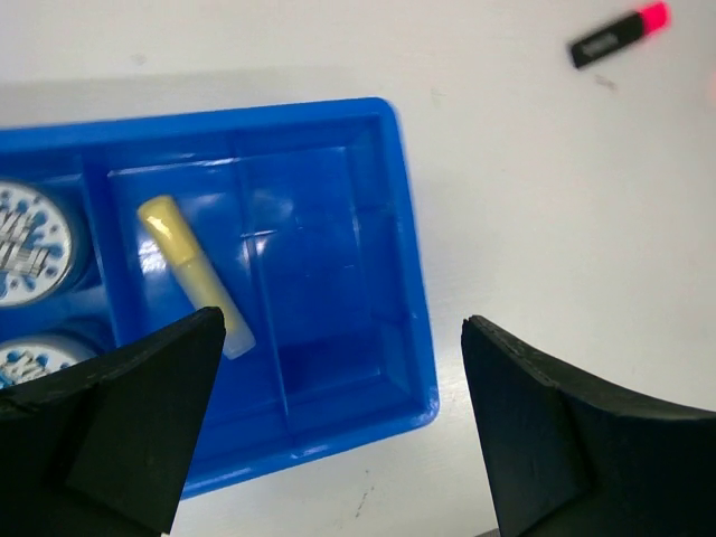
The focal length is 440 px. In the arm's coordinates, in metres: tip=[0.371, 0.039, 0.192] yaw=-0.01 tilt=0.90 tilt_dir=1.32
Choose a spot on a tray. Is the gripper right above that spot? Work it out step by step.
Tray: at (292, 195)
Going straight down, the gripper lands at: (281, 289)
Offset right in the image ≈ 0.008 m
Offset up in the image ≈ 0.069 m
Image right, in the arm's axes = (cos(yaw), sin(yaw)) = (cos(-0.01), sin(-0.01)) = (1.000, -0.010)
Image up, in the arm's axes = (-sin(yaw), cos(yaw)) = (0.010, 1.000)
Move = offset right * image right + offset up * image up = 0.008 * (1.000, -0.010) + 0.069 * (0.010, 1.000) = (0.009, 0.069) m
Goal = tip + move = (0.371, 0.039) + (0.009, 0.069) = (0.380, 0.108) m
Distance to move = sqrt(0.009^2 + 0.069^2) = 0.070 m
Lined up (within 0.02 m)? 0.070 >= 0.02, so no
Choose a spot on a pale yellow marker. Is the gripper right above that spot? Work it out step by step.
Pale yellow marker: at (160, 215)
Going straight down, the gripper lands at: (281, 289)
Offset right in the image ≈ -0.079 m
Offset up in the image ≈ 0.050 m
Image right, in the arm's axes = (cos(yaw), sin(yaw)) = (cos(-0.01), sin(-0.01)) = (1.000, -0.010)
Image up, in the arm's axes = (-sin(yaw), cos(yaw)) = (0.010, 1.000)
Move = offset right * image right + offset up * image up = -0.079 * (1.000, -0.010) + 0.050 * (0.010, 1.000) = (-0.079, 0.051) m
Goal = tip + move = (0.371, 0.039) + (-0.079, 0.051) = (0.292, 0.090) m
Distance to move = sqrt((-0.079)^2 + 0.051^2) = 0.094 m
Lined up (within 0.02 m)? 0.094 >= 0.02, so no
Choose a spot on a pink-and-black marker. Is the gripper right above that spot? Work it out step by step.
Pink-and-black marker: at (628, 30)
Going straight down, the gripper lands at: (281, 289)
Offset right in the image ≈ 0.301 m
Offset up in the image ≈ 0.226 m
Image right, in the arm's axes = (cos(yaw), sin(yaw)) = (cos(-0.01), sin(-0.01)) = (1.000, -0.010)
Image up, in the arm's axes = (-sin(yaw), cos(yaw)) = (0.010, 1.000)
Move = offset right * image right + offset up * image up = 0.301 * (1.000, -0.010) + 0.226 * (0.010, 1.000) = (0.303, 0.223) m
Goal = tip + move = (0.371, 0.039) + (0.303, 0.223) = (0.674, 0.262) m
Distance to move = sqrt(0.303^2 + 0.223^2) = 0.376 m
Lined up (within 0.02 m)? 0.376 >= 0.02, so no
